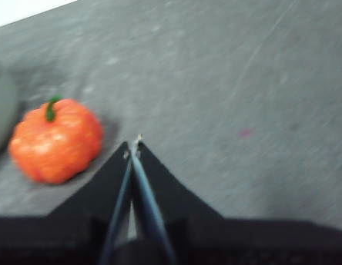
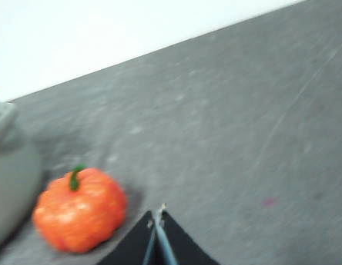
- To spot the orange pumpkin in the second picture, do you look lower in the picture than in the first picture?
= yes
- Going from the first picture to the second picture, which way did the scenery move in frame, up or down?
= down
